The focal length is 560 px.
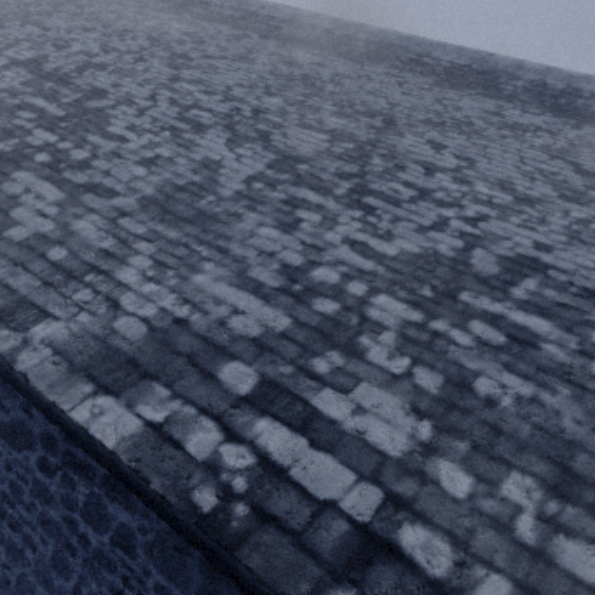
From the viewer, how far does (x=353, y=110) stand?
8.64 meters

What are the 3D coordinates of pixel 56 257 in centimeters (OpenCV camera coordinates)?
(-247, -42, 576)

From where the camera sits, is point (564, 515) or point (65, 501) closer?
point (564, 515)

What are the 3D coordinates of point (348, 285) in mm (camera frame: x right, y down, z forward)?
(491, -123, 5404)

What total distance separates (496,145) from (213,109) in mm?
4207

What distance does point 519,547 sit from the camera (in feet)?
11.5

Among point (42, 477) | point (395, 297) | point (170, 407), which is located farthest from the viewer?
point (395, 297)

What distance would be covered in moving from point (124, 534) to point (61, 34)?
10.3m

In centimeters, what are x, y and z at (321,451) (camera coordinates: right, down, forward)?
(18, 111, 404)

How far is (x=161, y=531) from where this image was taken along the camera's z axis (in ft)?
13.2

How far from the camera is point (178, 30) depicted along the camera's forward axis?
11.3m

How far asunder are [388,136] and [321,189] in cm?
178

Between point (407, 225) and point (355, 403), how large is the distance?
8.48 ft

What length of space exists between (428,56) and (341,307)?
273 inches

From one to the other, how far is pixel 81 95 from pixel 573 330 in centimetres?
785

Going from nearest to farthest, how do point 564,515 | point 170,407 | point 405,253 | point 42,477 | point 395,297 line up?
point 564,515 < point 170,407 < point 42,477 < point 395,297 < point 405,253

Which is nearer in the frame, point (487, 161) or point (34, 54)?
point (487, 161)

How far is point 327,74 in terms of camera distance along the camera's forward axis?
9762 millimetres

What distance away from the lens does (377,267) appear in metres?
5.61

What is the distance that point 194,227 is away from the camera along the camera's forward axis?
243 inches

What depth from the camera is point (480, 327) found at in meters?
4.95

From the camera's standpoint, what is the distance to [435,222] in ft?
20.5

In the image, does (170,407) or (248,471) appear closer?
(248,471)
